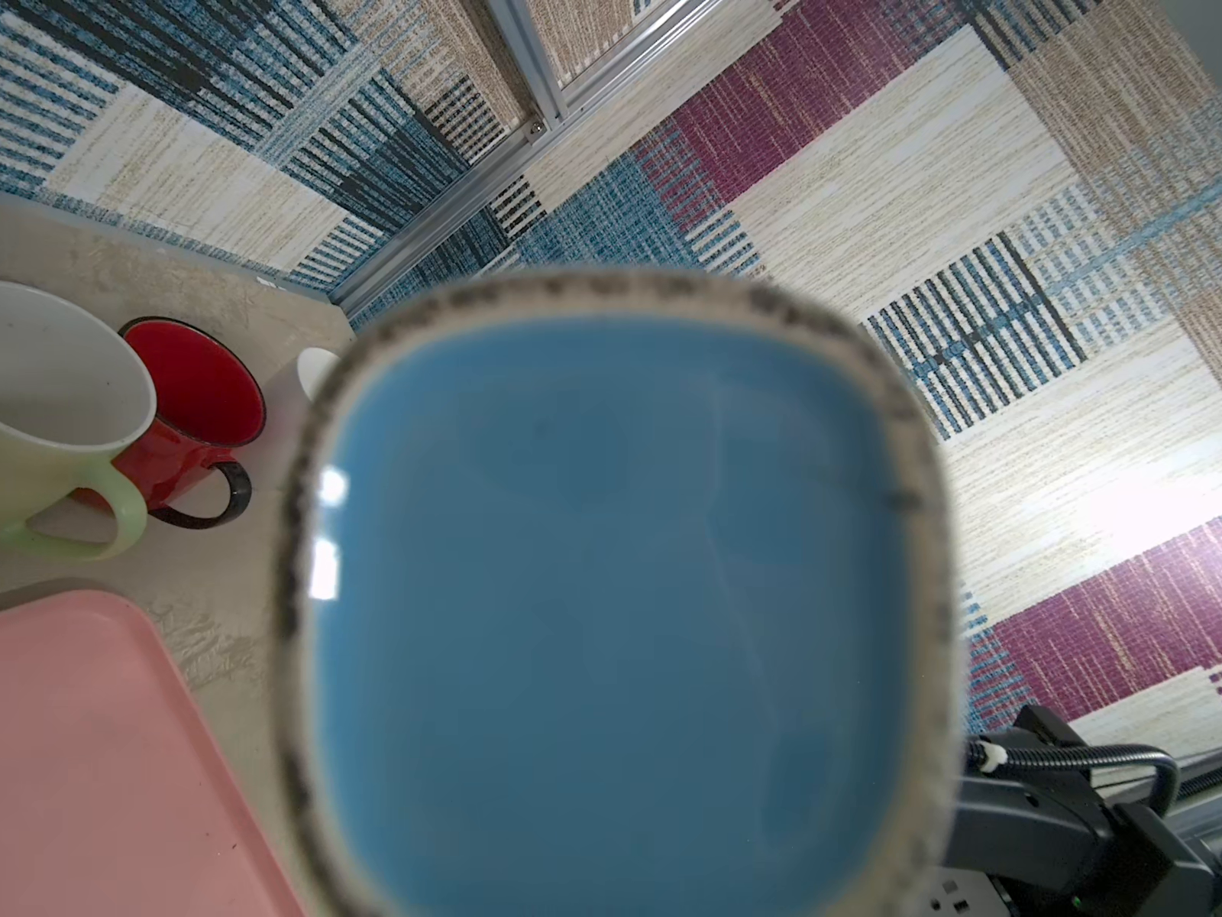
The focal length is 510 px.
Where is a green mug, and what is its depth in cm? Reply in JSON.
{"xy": [12, 390], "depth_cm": 26.0}
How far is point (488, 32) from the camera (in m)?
0.522
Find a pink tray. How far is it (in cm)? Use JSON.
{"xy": [58, 797], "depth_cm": 23.4}
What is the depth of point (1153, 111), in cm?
52.8
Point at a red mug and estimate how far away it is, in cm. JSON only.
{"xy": [211, 403], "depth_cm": 35.6}
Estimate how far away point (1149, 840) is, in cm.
24.9
